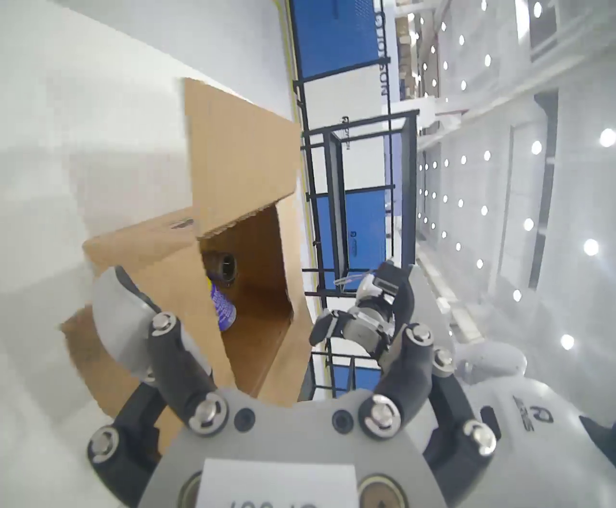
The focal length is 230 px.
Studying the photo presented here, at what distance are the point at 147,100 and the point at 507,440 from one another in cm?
74.7

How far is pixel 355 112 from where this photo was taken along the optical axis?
287.3cm

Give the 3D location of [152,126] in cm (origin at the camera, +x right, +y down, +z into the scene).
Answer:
(-21.3, -19.7, 33.4)

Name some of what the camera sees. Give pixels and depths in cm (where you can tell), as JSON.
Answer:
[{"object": "can", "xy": [222, 308], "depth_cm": 38.6}, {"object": "box", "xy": [240, 158]}]

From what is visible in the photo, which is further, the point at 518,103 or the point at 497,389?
the point at 518,103

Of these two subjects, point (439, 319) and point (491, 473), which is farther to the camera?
point (491, 473)

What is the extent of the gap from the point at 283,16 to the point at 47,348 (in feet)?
13.377

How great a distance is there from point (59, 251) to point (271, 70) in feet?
9.495

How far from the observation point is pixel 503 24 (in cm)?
330.0

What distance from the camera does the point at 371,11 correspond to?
2.505 meters

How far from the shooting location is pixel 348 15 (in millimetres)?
2581

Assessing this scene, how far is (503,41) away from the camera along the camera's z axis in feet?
11.106

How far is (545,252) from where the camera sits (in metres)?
3.696

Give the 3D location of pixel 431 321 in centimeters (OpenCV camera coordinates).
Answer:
(5.6, 2.6, 9.3)

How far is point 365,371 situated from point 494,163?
5.031 metres

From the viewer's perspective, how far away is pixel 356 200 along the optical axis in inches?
121.22

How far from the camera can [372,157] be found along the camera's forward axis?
285.2cm

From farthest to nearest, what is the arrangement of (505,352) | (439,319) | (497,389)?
(505,352), (497,389), (439,319)
